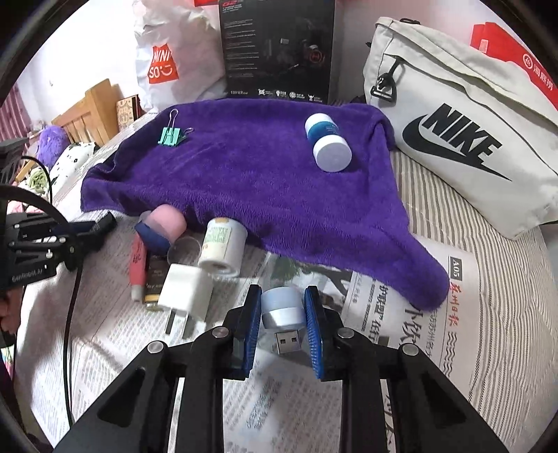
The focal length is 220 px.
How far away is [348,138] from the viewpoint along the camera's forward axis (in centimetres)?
23.7

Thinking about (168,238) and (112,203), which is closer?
(168,238)

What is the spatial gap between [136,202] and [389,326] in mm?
230

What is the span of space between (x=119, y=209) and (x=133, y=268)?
97 millimetres

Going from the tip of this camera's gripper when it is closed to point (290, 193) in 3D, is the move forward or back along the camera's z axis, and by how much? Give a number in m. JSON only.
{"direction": "forward", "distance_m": 0.056}

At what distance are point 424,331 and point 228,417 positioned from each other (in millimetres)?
135

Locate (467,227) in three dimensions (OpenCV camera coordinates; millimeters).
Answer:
(199, -11, 170)

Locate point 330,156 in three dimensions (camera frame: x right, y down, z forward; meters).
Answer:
(0.044, -0.076, 0.189)

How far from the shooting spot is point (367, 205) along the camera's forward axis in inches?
6.80

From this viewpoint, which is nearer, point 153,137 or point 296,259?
point 296,259

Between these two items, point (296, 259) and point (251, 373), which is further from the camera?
point (296, 259)

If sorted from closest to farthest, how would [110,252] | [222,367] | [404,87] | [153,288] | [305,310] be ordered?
[222,367] < [305,310] < [153,288] < [110,252] < [404,87]

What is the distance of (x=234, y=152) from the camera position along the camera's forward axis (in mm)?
228

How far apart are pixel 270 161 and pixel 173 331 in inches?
7.14

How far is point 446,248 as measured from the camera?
14.4 cm

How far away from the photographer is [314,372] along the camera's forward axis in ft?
0.349

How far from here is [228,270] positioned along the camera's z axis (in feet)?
0.446

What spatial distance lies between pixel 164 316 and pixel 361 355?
0.416 feet

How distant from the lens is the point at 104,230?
0.540 ft

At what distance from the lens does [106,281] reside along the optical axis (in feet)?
0.452

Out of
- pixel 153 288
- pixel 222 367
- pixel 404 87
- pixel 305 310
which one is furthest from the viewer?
pixel 404 87

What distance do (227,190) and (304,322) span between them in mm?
138

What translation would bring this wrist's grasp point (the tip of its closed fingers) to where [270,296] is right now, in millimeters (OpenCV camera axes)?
(-8, -5, -19)

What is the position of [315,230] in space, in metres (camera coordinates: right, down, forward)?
(0.019, -0.004, 0.126)

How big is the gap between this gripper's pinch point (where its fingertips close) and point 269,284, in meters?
0.018

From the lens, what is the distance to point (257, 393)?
99mm

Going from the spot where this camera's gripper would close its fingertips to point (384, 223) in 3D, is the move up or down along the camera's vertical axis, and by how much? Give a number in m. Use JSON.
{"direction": "up", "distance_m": 0.045}
